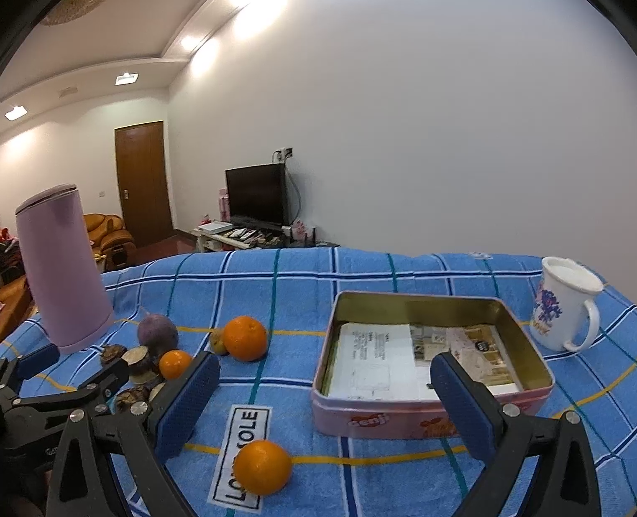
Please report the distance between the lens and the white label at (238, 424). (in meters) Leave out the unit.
0.171

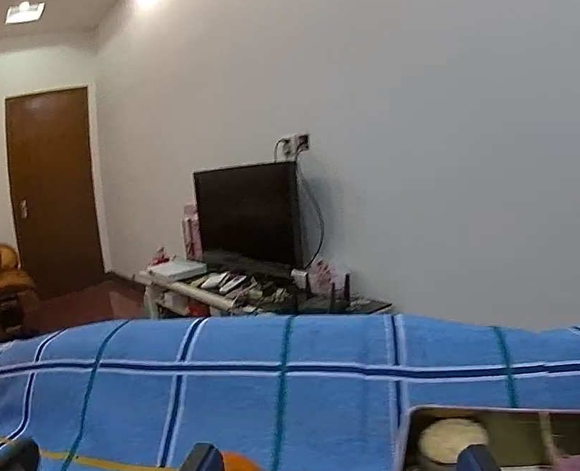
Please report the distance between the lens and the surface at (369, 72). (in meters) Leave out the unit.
1.556

